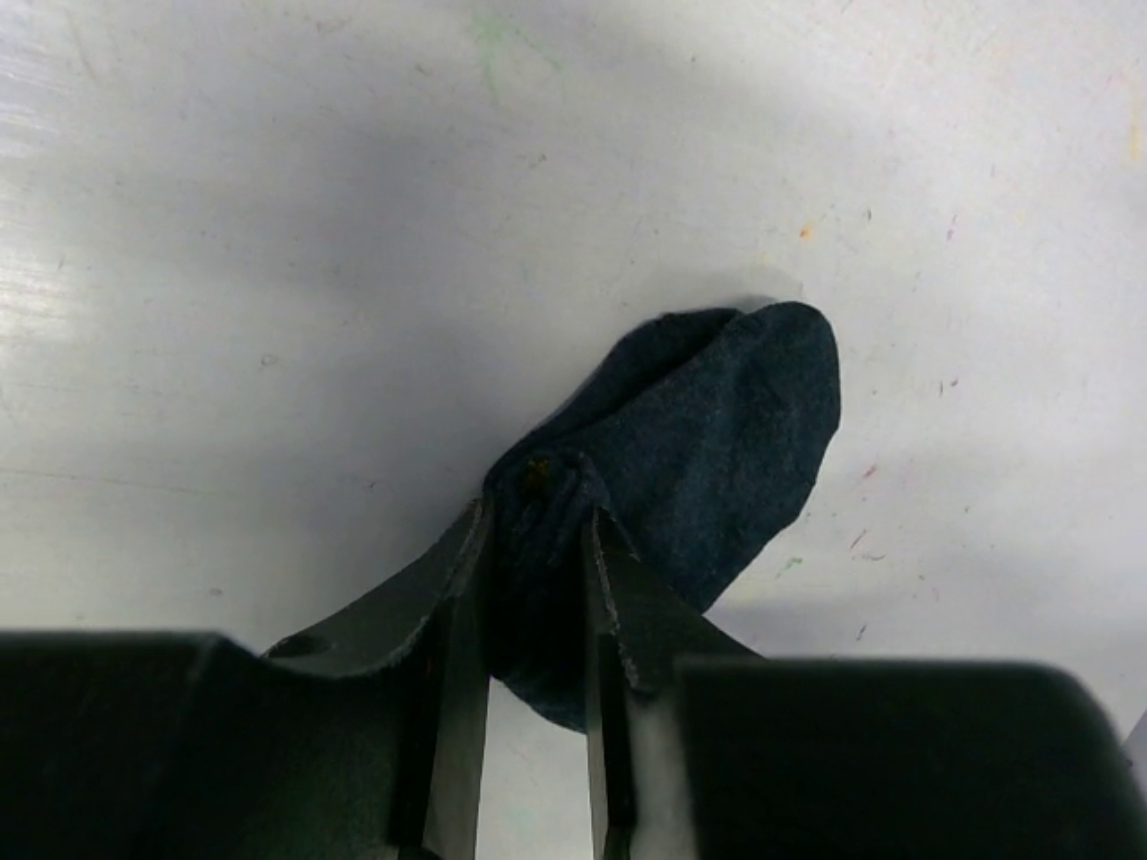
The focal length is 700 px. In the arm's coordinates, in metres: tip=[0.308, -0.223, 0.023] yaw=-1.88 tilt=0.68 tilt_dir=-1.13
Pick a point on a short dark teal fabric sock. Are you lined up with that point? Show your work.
Short dark teal fabric sock: pixel (699, 430)
Going straight down, the gripper lands at: (512, 488)
Offset right in the picture ≈ 0.044 m
Offset up in the picture ≈ 0.009 m
Picture right, in the arm's axes = (cos(yaw), sin(yaw)) = (cos(-1.88), sin(-1.88)) = (-0.304, -0.953)
Picture up, in the arm's axes = (-sin(yaw), cos(yaw)) = (0.953, -0.304)
Move = offset right · picture right + offset up · picture up = 0.044 · (-0.304, -0.953) + 0.009 · (0.953, -0.304) = (-0.005, -0.045) m
Target = tip + move = (0.308, -0.223) + (-0.005, -0.045) = (0.303, -0.268) m
Length of the move = √((-0.005)² + (-0.045)²) = 0.045 m
Lined up (within 0.02 m)? 0.045 ≥ 0.02, so no
